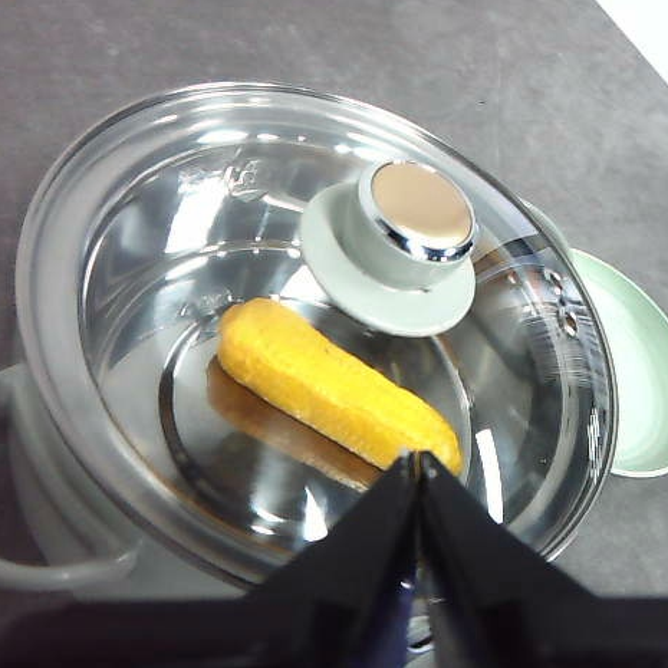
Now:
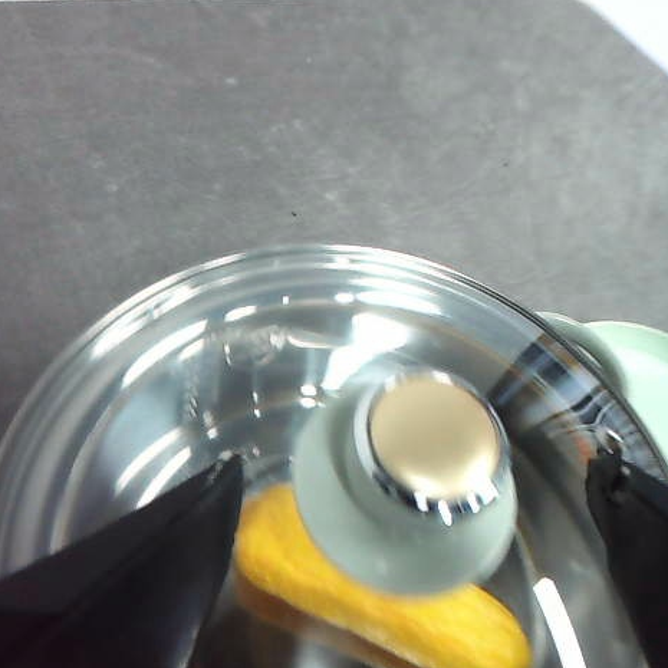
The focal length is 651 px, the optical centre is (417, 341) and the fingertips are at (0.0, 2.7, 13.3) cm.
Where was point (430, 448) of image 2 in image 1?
[418, 212]
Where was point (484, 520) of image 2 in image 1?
[448, 286]
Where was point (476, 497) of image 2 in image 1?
[451, 252]
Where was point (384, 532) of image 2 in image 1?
[369, 279]
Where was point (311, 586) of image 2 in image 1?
[284, 373]
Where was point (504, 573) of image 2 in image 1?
[443, 400]
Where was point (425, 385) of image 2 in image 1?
[418, 170]
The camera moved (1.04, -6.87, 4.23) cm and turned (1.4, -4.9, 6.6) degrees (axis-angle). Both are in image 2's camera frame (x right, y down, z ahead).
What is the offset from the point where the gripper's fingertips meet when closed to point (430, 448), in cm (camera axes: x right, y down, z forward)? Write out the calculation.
Match in image 1: (418, 212)
Lens distortion: small
Without the rotation = (418, 212) rotated by (-1.4, 4.9, -6.6) degrees = (460, 226)
Parallax in y = 226 - 448 = -222 px
Pixels from centre = 226 - 341 = -115 px
Depth = (focal length × move down - pixels from centre × move ahead) / parallax = (651 × (-6.87) - (-115) × 4.23) / (-222) = (-4472.37 - (-486.45)) / (-222) = -3985.92 / (-222) = 18.0 cm
Right of the camera = (x - centre x) × depth / focal length = (430 - 417) × 18.0 / 651 = 0.4 cm
Down from the camera = (y - centre y) × depth / focal length = (448 - 341) × 18.0 / 651 = 3.0 cm
From the fingertips = (right, down, depth) - fingertips = (0.4, 3.0, 18.0) - (0.0, 2.7, 13.3) = (0.4, 0.3, 4.7) cm
If I closed now, would that point be between the fingertips? no
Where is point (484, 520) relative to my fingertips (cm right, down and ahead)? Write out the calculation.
Match in image 1: (448, 286)
Lens distortion: small
Without the rotation = (448, 286) rotated by (-1.4, 4.9, -6.6) degrees = (498, 295)
Parallax in y = 295 - 520 = -225 px
Pixels from centre = 295 - 341 = -46 px
Depth = (focal length × move down - pixels from centre × move ahead) / parallax = (651 × (-6.87) - (-46) × 4.23) / (-225) = (-4472.37 - (-194.58)) / (-225) = -4277.79 / (-225) = 19.0 cm
Right of the camera = (x - centre x) × depth / focal length = (484 - 417) × 19.0 / 651 = 2.0 cm
Down from the camera = (y - centre y) × depth / focal length = (520 - 341) × 19.0 / 651 = 5.2 cm
From the fingertips = (right, down, depth) - fingertips = (2.0, 5.2, 19.0) - (0.0, 2.7, 13.3) = (2.0, 2.5, 5.7) cm
If I closed now, would that point be between the fingertips? no
